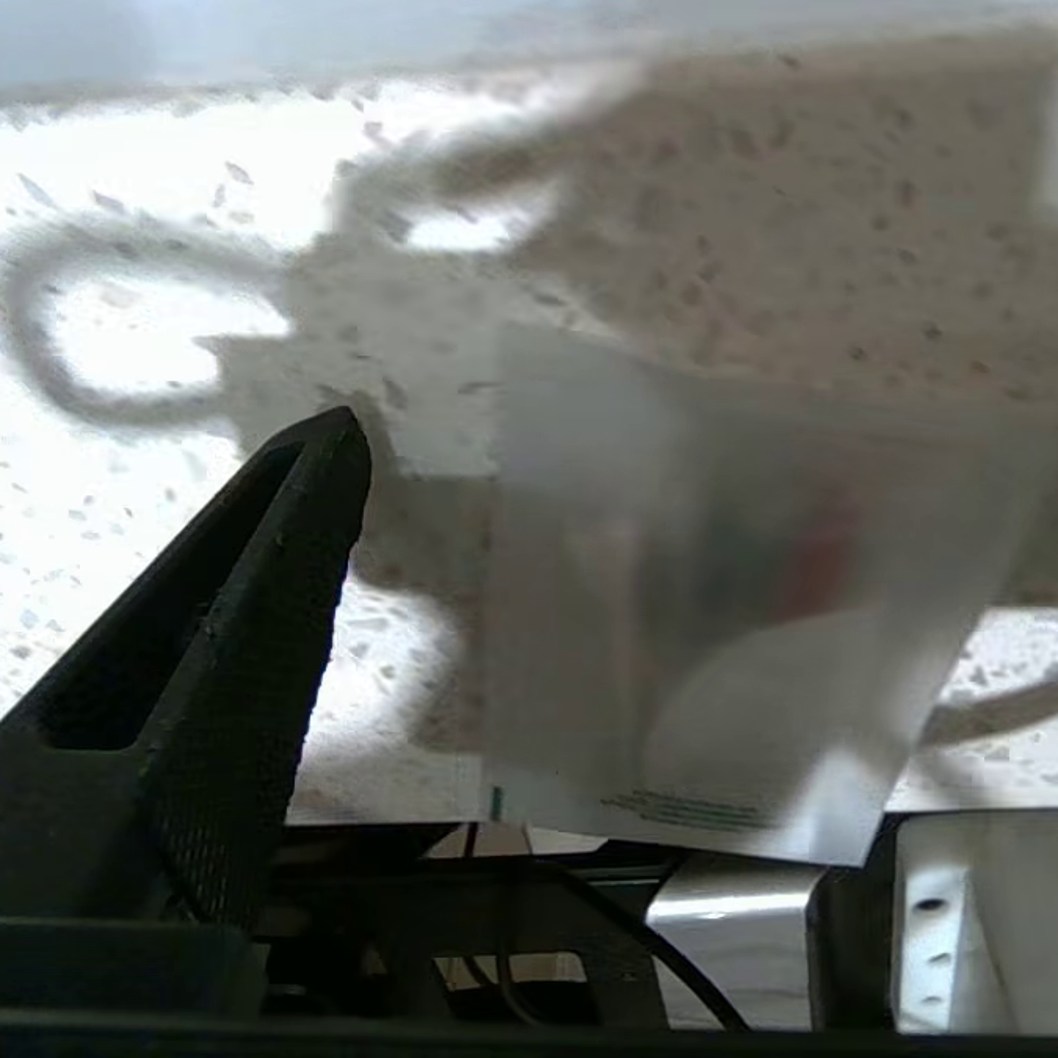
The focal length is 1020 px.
Along the viewing direction, how far away is the translucent white pouch near <759, 535>?
(A) 9 cm (B) 4 cm (C) 6 cm (D) 13 cm
Answer: (D)
Any idea how wide the translucent white pouch near <759, 535> is?
(A) 11 cm (B) 7 cm (C) 4 cm (D) 3 cm
Answer: (B)
